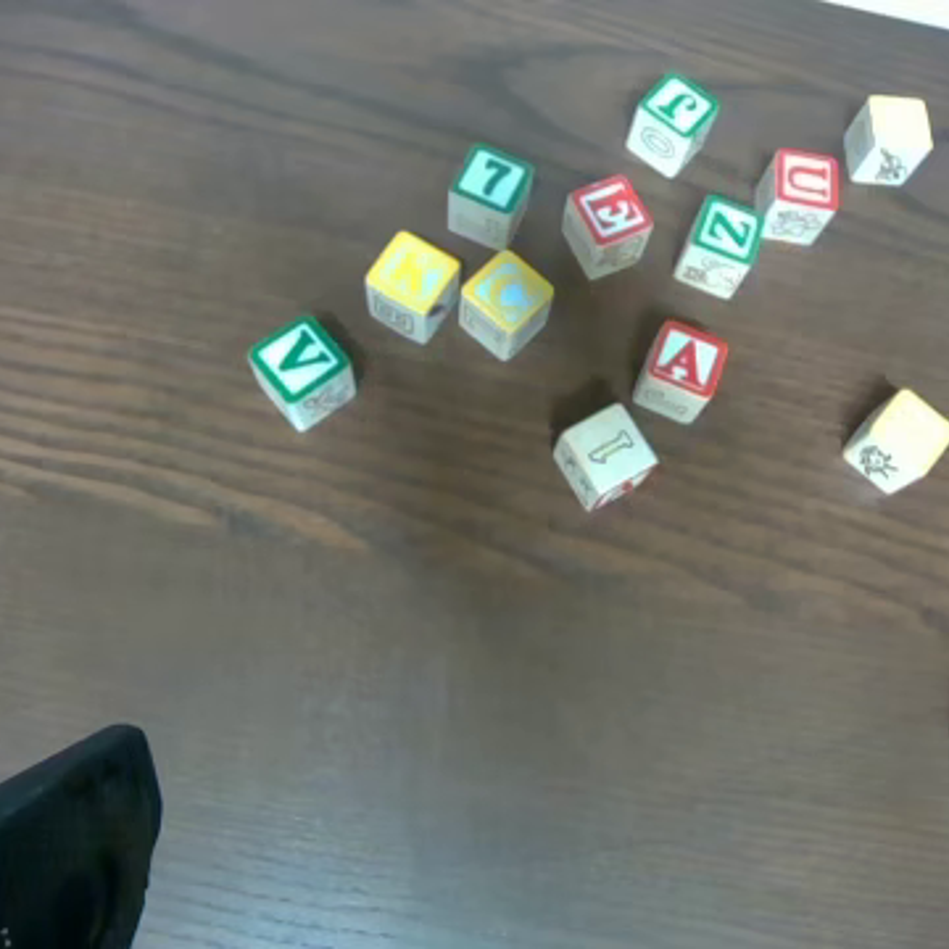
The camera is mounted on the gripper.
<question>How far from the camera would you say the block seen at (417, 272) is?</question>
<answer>Approx. 35.8 centimetres.</answer>
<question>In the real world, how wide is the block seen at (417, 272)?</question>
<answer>Approx. 3.5 centimetres.</answer>
